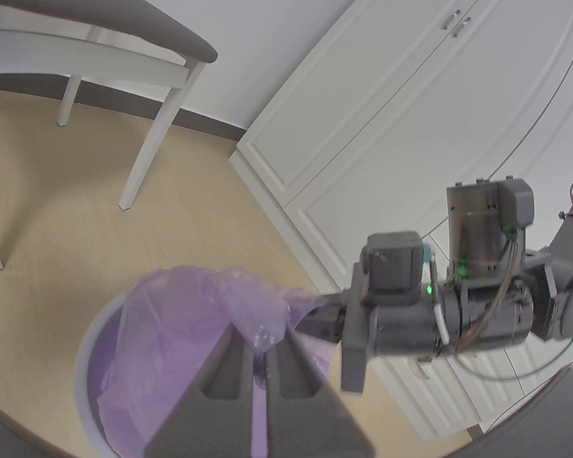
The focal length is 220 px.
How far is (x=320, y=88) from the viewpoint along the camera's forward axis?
0.761 meters

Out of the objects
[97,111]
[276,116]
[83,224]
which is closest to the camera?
[83,224]

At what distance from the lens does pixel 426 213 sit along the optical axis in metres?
0.654

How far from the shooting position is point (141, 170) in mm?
420

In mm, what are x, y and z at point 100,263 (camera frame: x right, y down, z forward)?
(-375, 86, 367)

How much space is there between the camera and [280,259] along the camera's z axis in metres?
0.848

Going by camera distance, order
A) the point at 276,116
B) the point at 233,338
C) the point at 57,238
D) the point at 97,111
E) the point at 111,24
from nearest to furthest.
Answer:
the point at 233,338 < the point at 111,24 < the point at 57,238 < the point at 97,111 < the point at 276,116

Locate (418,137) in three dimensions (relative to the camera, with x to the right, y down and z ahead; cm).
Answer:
(42.7, -27.4, 63.0)

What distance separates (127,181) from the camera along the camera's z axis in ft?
1.427

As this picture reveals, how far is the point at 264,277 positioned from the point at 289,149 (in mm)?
500

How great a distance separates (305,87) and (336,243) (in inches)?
24.39

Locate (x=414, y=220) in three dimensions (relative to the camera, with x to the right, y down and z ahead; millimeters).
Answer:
(406, -16, 675)

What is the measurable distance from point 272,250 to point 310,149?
0.409 metres

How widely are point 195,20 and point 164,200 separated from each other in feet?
2.181

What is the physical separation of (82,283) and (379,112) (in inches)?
36.79

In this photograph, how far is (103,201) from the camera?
1.449ft

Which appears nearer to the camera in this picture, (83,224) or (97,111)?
(83,224)

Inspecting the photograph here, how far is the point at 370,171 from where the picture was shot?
2.375 ft

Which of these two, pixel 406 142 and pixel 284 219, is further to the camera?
pixel 284 219

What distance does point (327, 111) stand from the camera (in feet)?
2.497

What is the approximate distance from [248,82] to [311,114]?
1.388 feet

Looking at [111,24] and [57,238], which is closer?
[111,24]

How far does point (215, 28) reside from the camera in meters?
0.615
